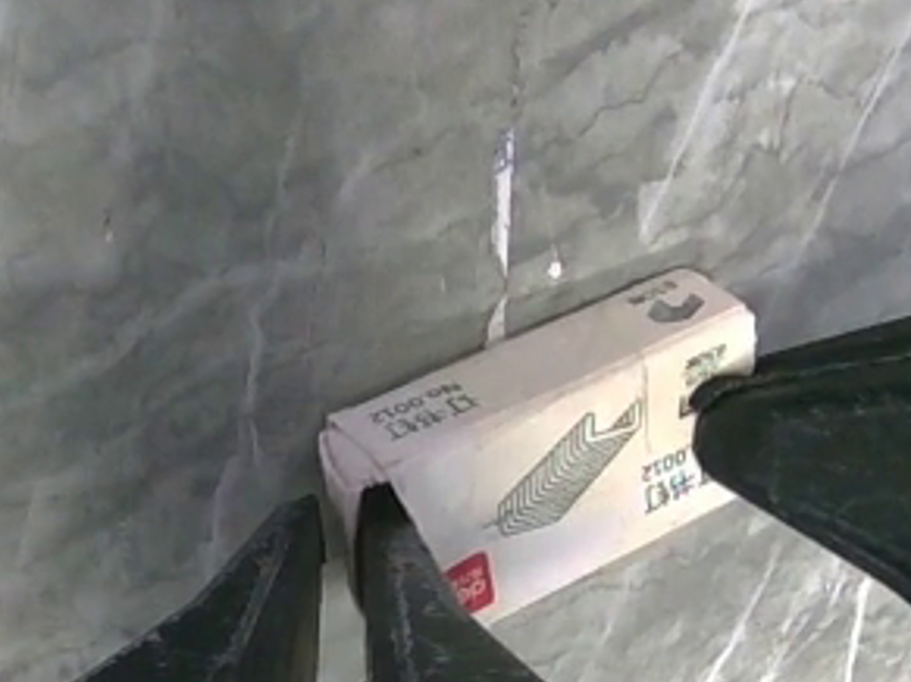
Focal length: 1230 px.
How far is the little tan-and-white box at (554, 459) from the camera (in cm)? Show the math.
Real size ≈ 3.3 cm
Edge pixels: (504, 342), (602, 569)
Size in pixels = sqrt((602 - 504)^2 + (569 - 342)^2) = 247 px
Distance from the camera = focal length * real size / size in pixels = 1230 * 3.3 / 247 = 16.4 cm
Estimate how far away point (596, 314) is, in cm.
16.1
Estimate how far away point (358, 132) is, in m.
0.139
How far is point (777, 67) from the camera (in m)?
0.161
